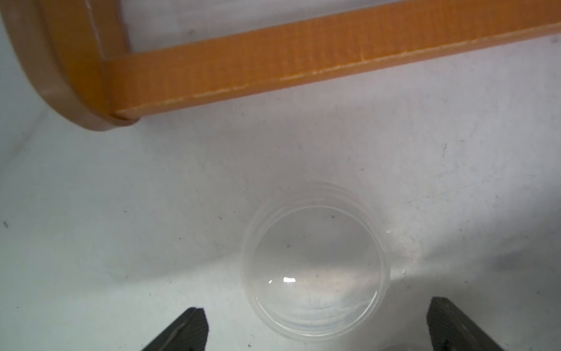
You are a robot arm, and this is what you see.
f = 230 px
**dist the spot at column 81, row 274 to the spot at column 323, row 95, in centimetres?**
Somewhere around 15.3 cm.

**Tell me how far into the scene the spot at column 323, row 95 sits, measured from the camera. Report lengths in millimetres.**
Somewhere near 110 mm.

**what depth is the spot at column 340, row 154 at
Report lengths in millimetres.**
It's 113 mm away.

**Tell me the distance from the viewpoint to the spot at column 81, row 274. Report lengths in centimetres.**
Approximately 13.1 cm.

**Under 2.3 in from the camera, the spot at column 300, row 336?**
nope

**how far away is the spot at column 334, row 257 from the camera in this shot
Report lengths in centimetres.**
Roughly 12.1 cm.

